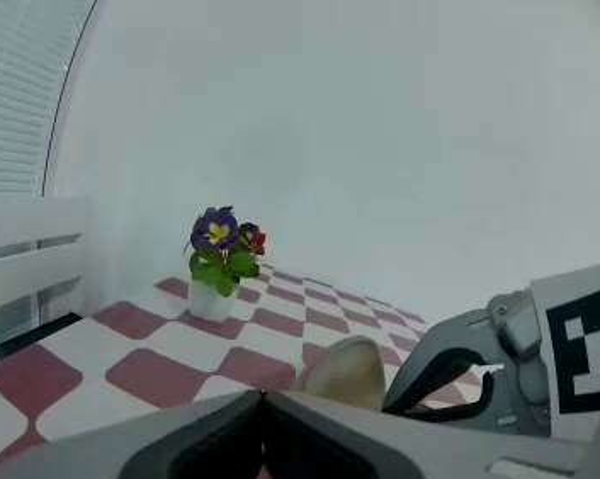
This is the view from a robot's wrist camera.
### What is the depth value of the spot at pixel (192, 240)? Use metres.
about 0.282 m

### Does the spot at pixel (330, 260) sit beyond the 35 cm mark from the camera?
yes

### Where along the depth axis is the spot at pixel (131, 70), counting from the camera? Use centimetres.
about 60.8 cm

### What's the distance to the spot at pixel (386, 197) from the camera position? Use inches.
about 28.0 in

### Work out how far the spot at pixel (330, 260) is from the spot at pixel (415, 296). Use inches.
about 11.1 in

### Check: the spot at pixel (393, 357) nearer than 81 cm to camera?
yes

